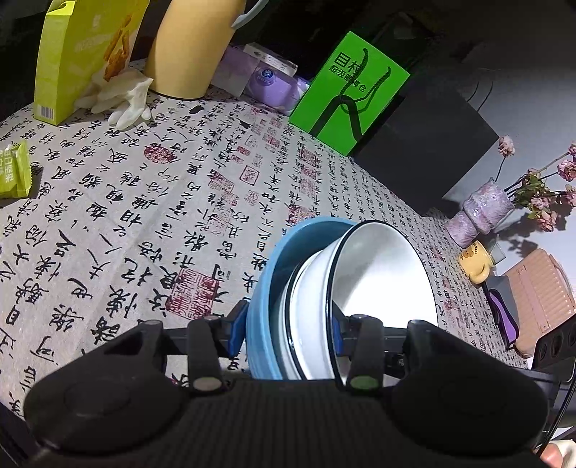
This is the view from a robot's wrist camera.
[request] Is the yellow cup at pixel 475,263 set back farther from the camera than the green bag at pixel 352,90? True or false?
[reply] true
[request] Estimate how far from the lens the black box at pixel 431,144 is. Use inches. Just the number.
[reply] 23.0
[request] What's the range from the camera to the calligraphy tablecloth at pixel 144,216? Use inches. Just the number.
[reply] 9.5
[request] Between the point at 185,397 and the point at 130,269, how much farther out is the latter? Use inches. Just the number.
[reply] 5.9
[request] which is nearer, the point at 199,335 or the point at 119,50
[reply] point at 199,335
[request] I wonder if the point at 284,104 is further away from the camera than the point at 402,68. True or false?
[reply] true
[request] Are the camera and the point at 310,171 separated by more than 40 in? True or false?
[reply] false
